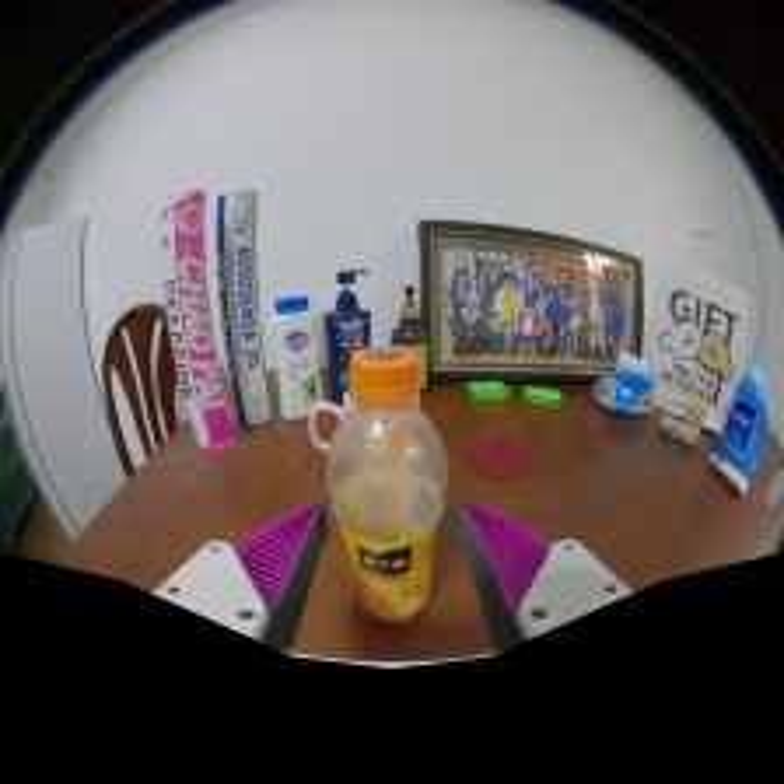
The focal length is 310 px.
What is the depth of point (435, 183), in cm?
58.5
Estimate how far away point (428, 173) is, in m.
0.575
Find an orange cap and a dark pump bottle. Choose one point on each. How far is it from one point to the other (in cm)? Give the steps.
Orange cap: pixel (379, 376), depth: about 12.7 cm
Dark pump bottle: pixel (348, 327), depth: about 49.5 cm
Offset across the image: about 12.1 cm
Depth offset = 49.5 - 12.7 = 36.8 cm
Total distance = sqrt(offset across the image^2 + depth offset^2) = sqrt(12.1^2 + 36.8^2) = 38.7 cm
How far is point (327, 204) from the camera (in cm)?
60.6
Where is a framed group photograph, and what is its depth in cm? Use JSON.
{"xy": [505, 302], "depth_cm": 62.4}
